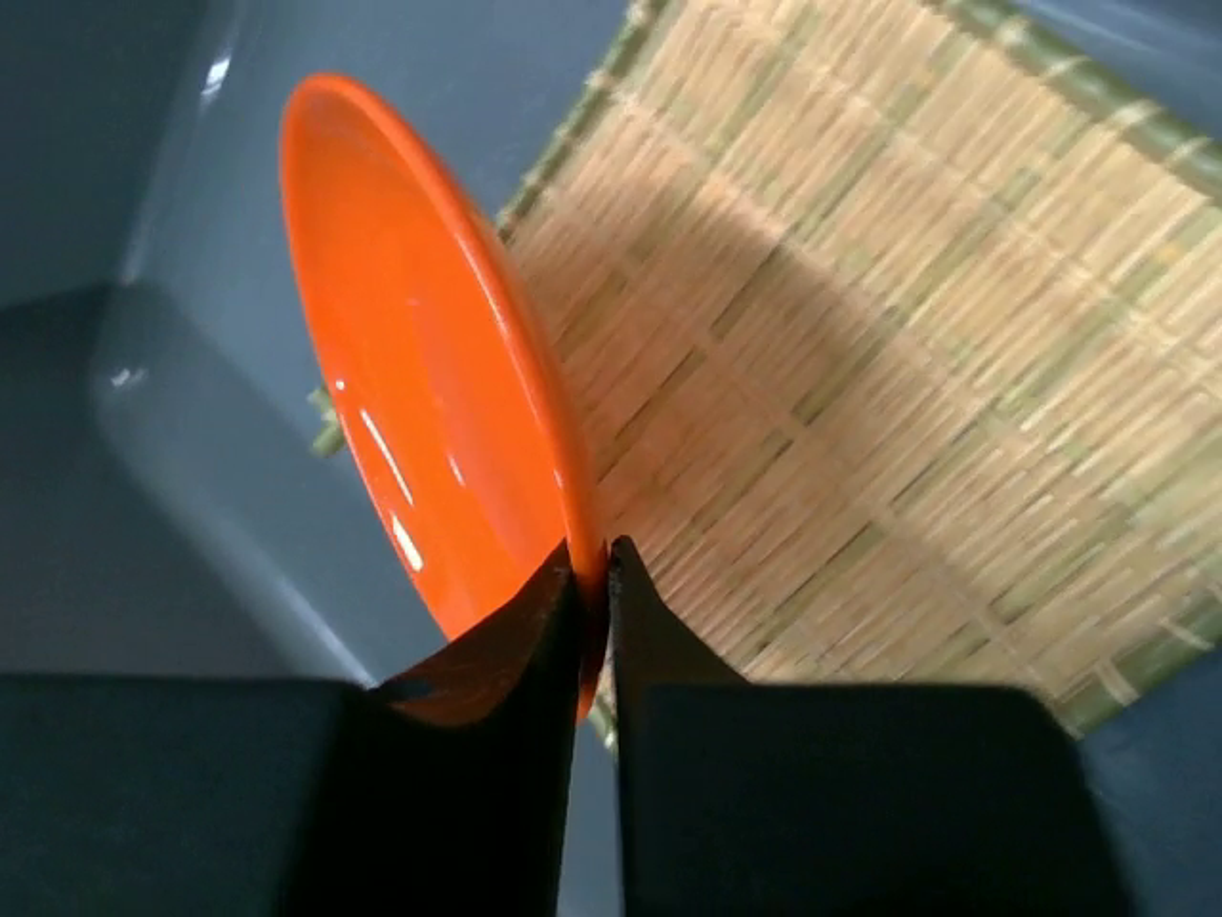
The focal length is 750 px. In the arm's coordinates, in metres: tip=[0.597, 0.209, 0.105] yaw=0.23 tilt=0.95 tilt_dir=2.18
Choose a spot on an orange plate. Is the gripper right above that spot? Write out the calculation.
Orange plate: at (440, 367)
Going straight down, the gripper lands at: (718, 519)
Gap right in the image ~ -0.058 m
Gap up in the image ~ 0.040 m
Image right, in the arm's axes = (cos(yaw), sin(yaw)) = (cos(0.23), sin(0.23)) = (0.974, 0.228)
Image up, in the arm's axes = (-sin(yaw), cos(yaw)) = (-0.228, 0.974)
Move = gap right * image right + gap up * image up = -0.058 * (0.974, 0.228) + 0.040 * (-0.228, 0.974) = (-0.066, 0.026) m
Target = tip + move = (0.597, 0.209) + (-0.066, 0.026) = (0.531, 0.235) m
Distance to move = sqrt((-0.066)**2 + 0.026**2) = 0.071 m
Lined up (within 0.02 m)? 0.071 >= 0.02, so no
